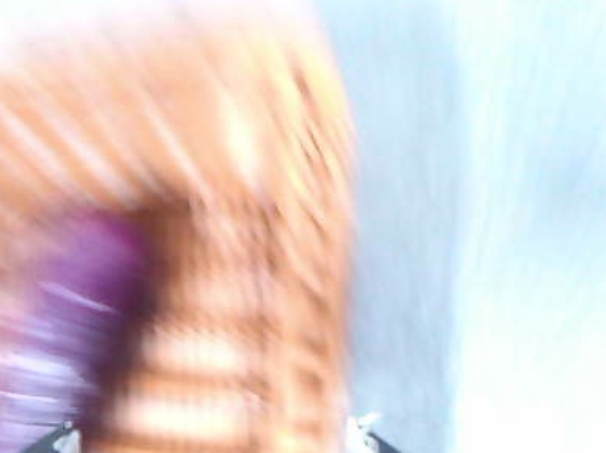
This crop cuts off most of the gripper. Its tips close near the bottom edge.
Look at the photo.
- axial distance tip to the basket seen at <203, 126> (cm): 10.9
